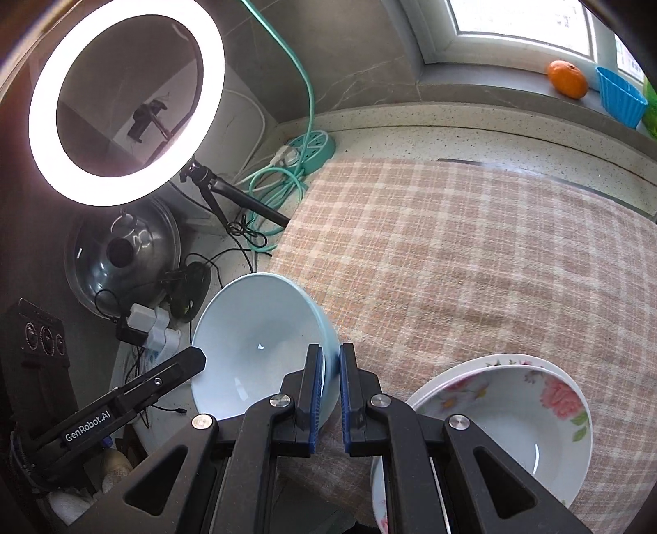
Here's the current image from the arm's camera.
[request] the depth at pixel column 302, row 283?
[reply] Approximately 12.5 inches.
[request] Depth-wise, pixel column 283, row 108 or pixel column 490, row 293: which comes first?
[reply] Pixel column 490, row 293.
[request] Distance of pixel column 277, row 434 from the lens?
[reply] Approximately 2.7 inches.
